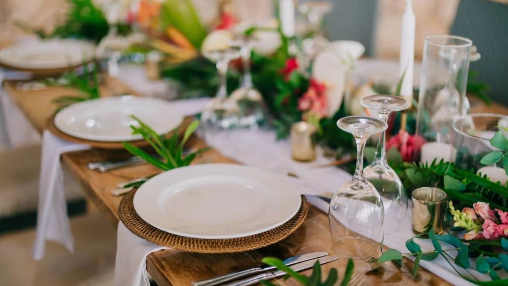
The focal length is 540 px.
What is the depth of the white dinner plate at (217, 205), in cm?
98.4
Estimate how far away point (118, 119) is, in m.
1.479
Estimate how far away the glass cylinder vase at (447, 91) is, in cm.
109.6
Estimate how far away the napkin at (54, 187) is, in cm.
137.4
